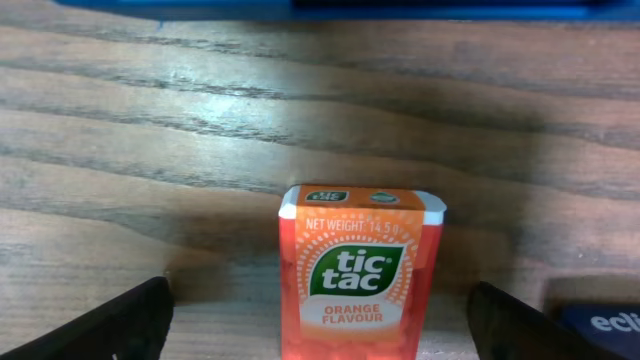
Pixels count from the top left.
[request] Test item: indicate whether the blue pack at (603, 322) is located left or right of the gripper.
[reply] Right
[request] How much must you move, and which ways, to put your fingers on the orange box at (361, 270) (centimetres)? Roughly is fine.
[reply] 1 cm to the right / 2 cm up / 1 cm back
